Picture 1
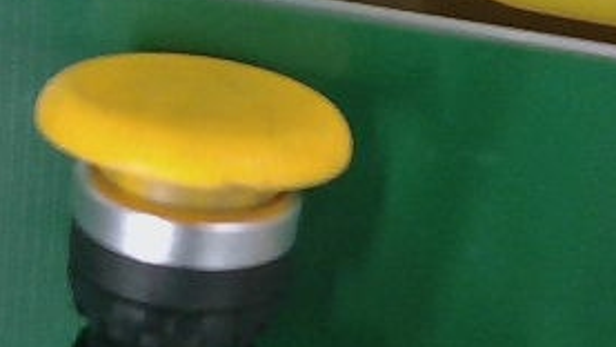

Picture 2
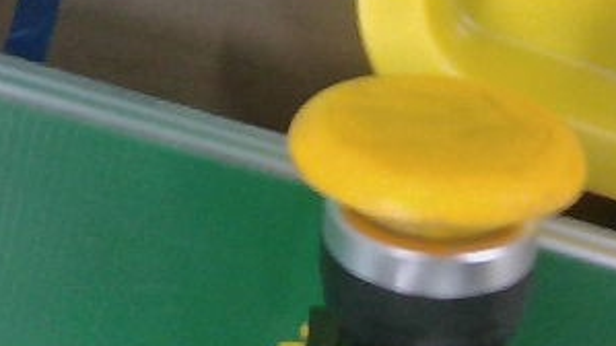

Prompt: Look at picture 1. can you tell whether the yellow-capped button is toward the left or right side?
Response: left

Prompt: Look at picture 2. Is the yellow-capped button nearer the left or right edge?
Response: right

